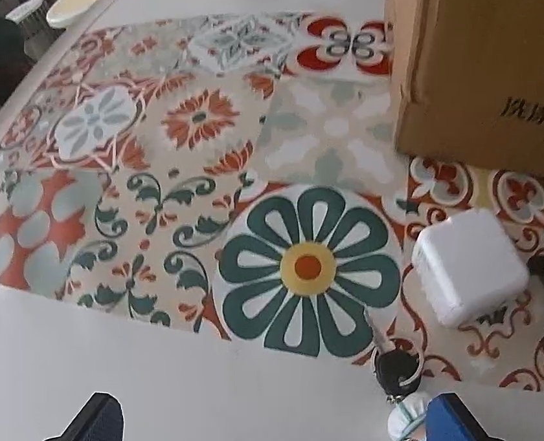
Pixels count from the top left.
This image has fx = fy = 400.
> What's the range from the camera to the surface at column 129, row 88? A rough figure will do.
~30 cm
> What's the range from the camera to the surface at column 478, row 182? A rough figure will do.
~21 cm
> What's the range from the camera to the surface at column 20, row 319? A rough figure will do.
~20 cm
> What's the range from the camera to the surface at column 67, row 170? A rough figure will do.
~26 cm
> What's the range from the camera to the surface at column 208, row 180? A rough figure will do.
~23 cm
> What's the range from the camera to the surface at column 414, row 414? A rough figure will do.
~13 cm
